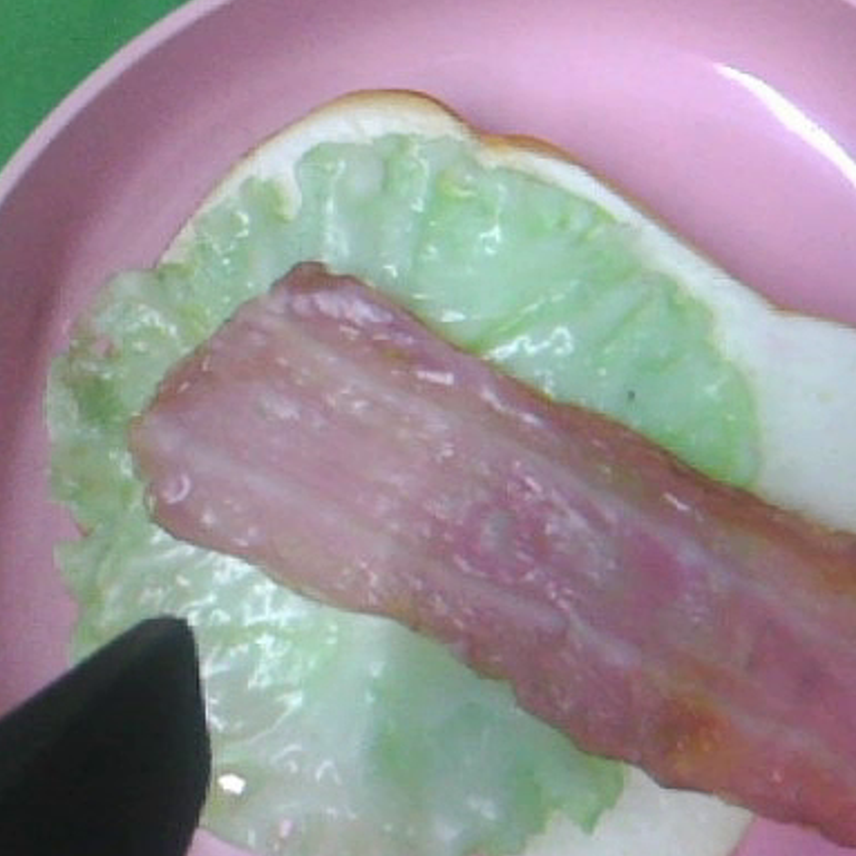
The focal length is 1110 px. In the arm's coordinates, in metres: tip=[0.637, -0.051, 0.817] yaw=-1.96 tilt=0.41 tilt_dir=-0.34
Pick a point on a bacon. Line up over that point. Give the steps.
Bacon: at (725, 642)
Going straight down, the gripper lands at: (588, 605)
Error right in the picture ≈ 0.020 m
Error up in the picture ≈ -0.005 m
Picture right, in the arm's axes = (cos(yaw), sin(yaw)) = (cos(-1.96), sin(-1.96)) = (-0.379, -0.925)
Picture up, in the arm's axes = (-sin(yaw), cos(yaw)) = (0.925, -0.379)
Move = error right * picture right + error up * picture up = 0.020 * (-0.379, -0.925) + (-0.005) * (0.925, -0.379) = (-0.012, -0.017) m
Goal = tip + move = (0.637, -0.051) + (-0.012, -0.017) = (0.625, -0.068) m
Length of the move = sqrt((-0.012)^2 + (-0.017)^2) = 0.021 m
Lined up already (within 0.02 m)? 0.021 >= 0.02, so no
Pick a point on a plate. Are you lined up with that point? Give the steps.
Plate: at (758, 99)
Going straight down, the gripper lands at: (588, 605)
Error right in the picture ≈ 0.030 m
Error up in the picture ≈ 0.087 m
Picture right, in the arm's axes = (cos(yaw), sin(yaw)) = (cos(-1.96), sin(-1.96)) = (-0.379, -0.925)
Picture up, in the arm's axes = (-sin(yaw), cos(yaw)) = (0.925, -0.379)
Move = error right * picture right + error up * picture up = 0.030 * (-0.379, -0.925) + 0.087 * (0.925, -0.379) = (0.069, -0.061) m
Goal = tip + move = (0.637, -0.051) + (0.069, -0.061) = (0.706, -0.112) m
Length of the move = sqrt(0.069^2 + (-0.061)^2) = 0.092 m
Lined up (within 0.02 m)? 0.092 >= 0.02, so no
